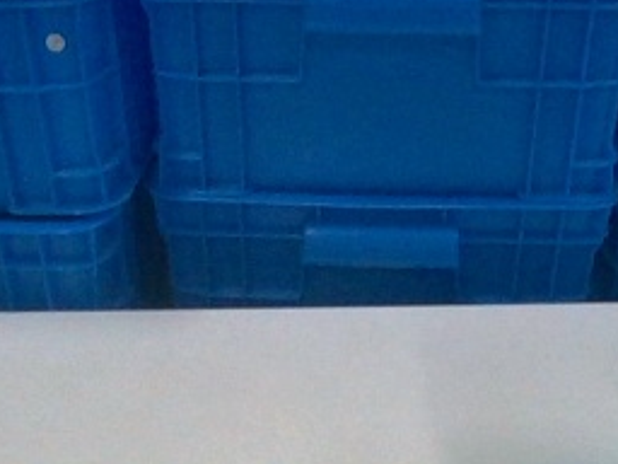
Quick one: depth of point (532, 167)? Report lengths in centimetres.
62.9 centimetres.
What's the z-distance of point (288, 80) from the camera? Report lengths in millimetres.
612 millimetres.
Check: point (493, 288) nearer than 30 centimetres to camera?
No.
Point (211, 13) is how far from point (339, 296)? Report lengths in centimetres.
20.6 centimetres.
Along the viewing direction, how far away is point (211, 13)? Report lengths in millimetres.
597 millimetres.
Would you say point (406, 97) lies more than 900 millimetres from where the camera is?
No.
